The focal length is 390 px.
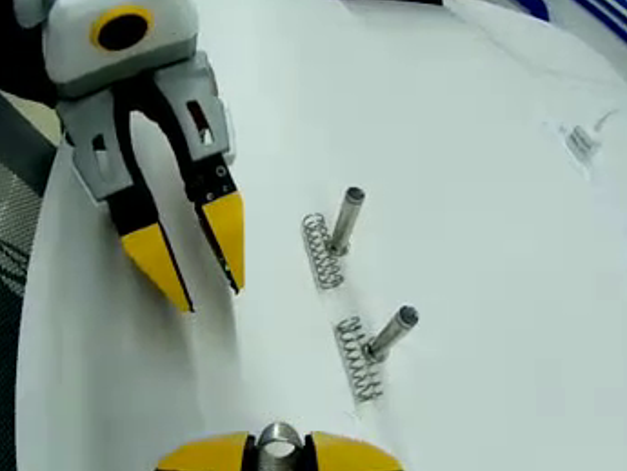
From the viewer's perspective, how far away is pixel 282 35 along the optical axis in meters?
0.44

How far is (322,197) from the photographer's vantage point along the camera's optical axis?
294 millimetres

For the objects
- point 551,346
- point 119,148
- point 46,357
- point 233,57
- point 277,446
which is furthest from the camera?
point 233,57

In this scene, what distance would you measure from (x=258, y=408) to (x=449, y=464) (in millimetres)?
122

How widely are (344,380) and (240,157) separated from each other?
7.55 inches

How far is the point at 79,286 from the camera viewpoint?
0.734 feet

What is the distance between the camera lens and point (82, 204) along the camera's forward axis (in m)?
0.26

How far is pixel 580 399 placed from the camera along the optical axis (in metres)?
0.22

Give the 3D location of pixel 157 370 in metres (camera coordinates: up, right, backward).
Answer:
(-0.079, -0.091, -0.203)

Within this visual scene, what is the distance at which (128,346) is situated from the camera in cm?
20.8

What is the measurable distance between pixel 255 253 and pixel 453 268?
145 mm

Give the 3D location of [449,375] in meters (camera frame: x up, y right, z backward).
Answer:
(-0.089, 0.090, -0.226)

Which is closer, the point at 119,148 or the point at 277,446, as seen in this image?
the point at 277,446

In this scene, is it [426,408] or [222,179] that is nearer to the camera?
[222,179]

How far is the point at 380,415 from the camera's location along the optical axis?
0.21 m

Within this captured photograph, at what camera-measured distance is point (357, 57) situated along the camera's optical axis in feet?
1.42

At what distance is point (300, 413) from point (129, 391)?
0.10 meters

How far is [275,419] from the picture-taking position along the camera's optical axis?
19.8 cm

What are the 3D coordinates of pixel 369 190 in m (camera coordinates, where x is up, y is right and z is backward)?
(0.036, 0.045, -0.305)

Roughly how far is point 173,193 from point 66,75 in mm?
145

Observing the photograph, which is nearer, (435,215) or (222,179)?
(222,179)

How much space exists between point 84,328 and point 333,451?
0.631ft

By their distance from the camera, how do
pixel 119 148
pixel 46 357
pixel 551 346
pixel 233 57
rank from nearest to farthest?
pixel 119 148 → pixel 46 357 → pixel 551 346 → pixel 233 57
